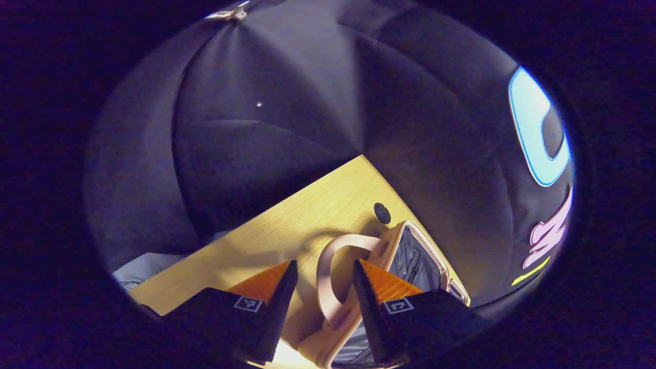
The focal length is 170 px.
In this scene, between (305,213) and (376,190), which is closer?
(305,213)

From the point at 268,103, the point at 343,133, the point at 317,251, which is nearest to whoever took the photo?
the point at 317,251

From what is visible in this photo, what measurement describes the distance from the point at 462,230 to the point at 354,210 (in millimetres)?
335

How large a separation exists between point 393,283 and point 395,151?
0.338 meters

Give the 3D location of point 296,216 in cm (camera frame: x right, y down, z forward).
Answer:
(-4.4, 5.1, 22.2)

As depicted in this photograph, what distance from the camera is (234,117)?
27.0 cm

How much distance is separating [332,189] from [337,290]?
0.638 ft

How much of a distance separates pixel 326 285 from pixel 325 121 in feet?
1.142

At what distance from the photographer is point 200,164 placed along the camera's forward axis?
26.0cm

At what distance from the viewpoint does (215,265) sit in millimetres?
122

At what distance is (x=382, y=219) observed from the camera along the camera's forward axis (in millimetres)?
328

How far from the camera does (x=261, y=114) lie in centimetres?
29.3

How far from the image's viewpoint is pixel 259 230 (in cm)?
18.0

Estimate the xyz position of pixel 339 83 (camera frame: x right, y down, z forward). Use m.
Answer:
(0.023, -0.235, 0.277)

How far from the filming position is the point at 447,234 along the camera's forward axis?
37.0 centimetres

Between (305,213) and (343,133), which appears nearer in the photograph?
(305,213)

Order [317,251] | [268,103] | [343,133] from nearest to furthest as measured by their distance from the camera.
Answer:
[317,251]
[268,103]
[343,133]

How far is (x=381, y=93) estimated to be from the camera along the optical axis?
0.919 ft

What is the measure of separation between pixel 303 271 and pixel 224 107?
13.57 inches

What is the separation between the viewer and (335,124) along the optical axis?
35.8cm

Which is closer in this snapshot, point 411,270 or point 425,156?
point 411,270

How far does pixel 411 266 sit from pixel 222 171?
423 millimetres

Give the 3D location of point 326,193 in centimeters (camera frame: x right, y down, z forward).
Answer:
(-0.3, 1.7, 28.6)
